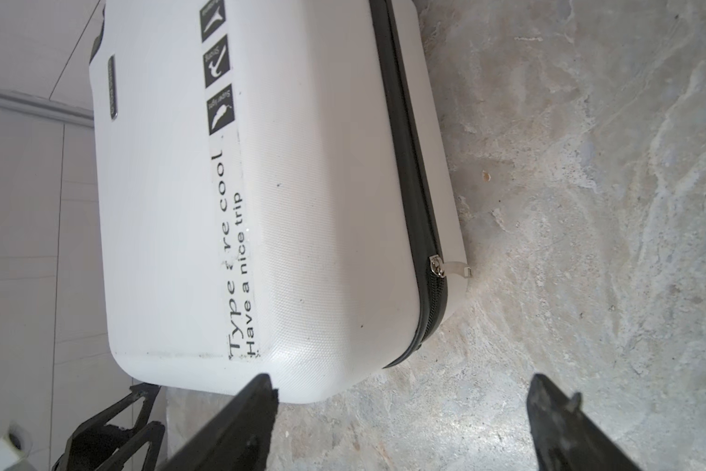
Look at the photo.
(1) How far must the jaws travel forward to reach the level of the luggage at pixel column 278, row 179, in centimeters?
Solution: 9.1
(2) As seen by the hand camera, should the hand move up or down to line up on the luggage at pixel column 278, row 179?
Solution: up
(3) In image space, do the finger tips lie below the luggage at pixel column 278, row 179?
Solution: yes
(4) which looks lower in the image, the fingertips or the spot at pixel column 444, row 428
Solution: the spot at pixel column 444, row 428
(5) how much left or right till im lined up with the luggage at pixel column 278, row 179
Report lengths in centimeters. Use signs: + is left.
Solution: +5.8
